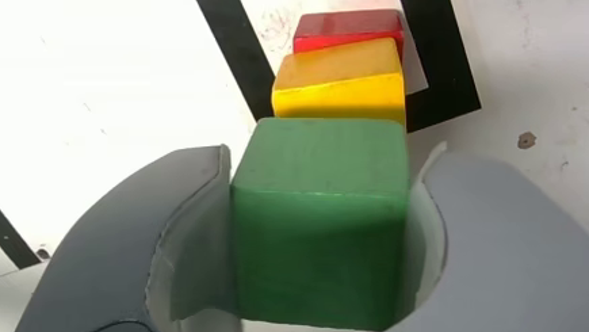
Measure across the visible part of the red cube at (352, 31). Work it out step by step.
True span ≈ 4.2 cm
Opposite edges: (296, 27), (406, 35)
Apparent span = √((406 − 296)² + (35 − 27)²) = 110 px
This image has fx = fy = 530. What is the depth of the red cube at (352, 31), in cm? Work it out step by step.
Distance from the camera = focal length × true span / apparent span = 530 × 4.2 / 110 = 20.2 cm
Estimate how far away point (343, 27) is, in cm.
19.9
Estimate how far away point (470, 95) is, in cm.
23.3
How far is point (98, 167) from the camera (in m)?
0.29
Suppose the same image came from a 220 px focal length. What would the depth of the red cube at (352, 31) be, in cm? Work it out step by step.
Distance from the camera = focal length × true span / apparent span = 220 × 4.2 / 110 = 8.4 cm
